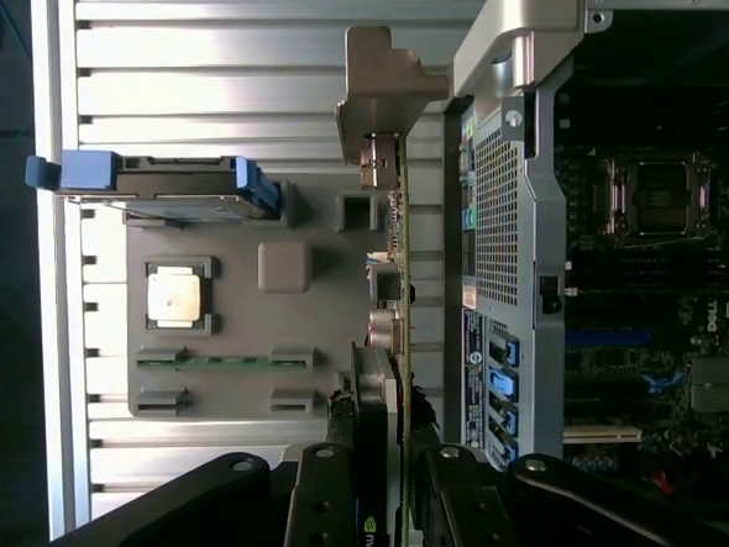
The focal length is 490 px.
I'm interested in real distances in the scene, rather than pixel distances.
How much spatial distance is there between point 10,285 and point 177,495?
1.53 m

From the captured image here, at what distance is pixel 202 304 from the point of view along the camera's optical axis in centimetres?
39.8

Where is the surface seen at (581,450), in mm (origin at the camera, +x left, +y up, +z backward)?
(-183, -149, -412)

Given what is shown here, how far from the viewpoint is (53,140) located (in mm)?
407

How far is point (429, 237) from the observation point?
42.2 cm

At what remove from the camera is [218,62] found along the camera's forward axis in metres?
0.41

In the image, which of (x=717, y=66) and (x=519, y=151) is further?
(x=717, y=66)

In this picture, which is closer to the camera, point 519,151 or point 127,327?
point 519,151

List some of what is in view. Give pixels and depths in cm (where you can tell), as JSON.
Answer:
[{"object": "slatted table", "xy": [209, 42], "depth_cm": 40.9}, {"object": "bare metal end bracket", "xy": [375, 91], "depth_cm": 12.3}, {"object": "gpu", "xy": [402, 252]}, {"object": "case", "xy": [498, 215], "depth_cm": 31.6}]

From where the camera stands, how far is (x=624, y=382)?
1.358 ft

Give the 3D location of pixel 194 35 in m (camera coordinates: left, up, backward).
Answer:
(0.145, 0.204, -0.409)

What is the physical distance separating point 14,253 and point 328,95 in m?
1.28

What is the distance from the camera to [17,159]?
1282 millimetres

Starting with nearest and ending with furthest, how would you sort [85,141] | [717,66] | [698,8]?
[698,8], [717,66], [85,141]

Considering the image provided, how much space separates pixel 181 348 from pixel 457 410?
9.41 inches

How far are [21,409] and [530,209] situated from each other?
152.0 cm

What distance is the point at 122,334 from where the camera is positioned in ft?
1.36

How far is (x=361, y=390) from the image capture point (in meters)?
0.14
